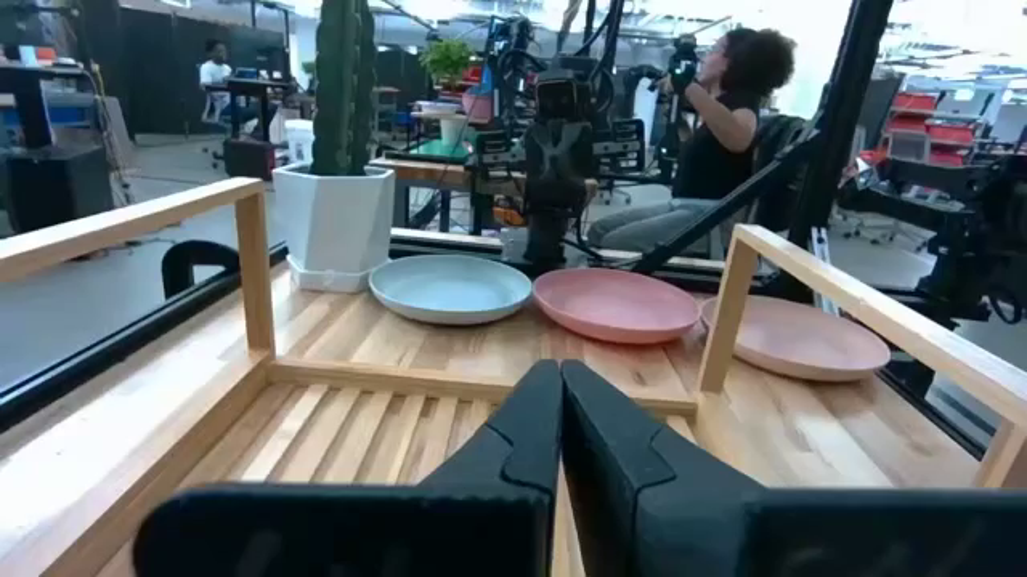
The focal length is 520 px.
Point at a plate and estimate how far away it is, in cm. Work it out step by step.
Pixel: (440, 289)
Edges: (371, 290), (530, 290)
Size in pixels = 530 - 371 = 159 px
Actual size ≈ 19.2 cm
Distance from the camera = focal length * actual size / size in pixels = 520 * 19.2 / 159 = 62.8 cm
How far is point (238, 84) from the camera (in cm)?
464.2
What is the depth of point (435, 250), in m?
0.800
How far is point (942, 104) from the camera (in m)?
3.626
